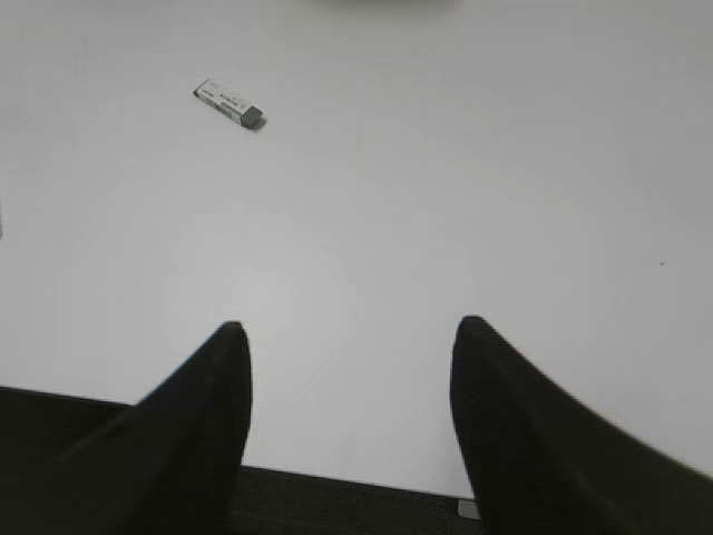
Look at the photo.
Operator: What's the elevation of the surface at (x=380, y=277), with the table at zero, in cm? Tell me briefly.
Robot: It's 0.0 centimeters up.
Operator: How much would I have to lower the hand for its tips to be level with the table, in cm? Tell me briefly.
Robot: The drop is 21.2 centimeters.
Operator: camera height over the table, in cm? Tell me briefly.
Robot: It's 33.2 centimeters up.
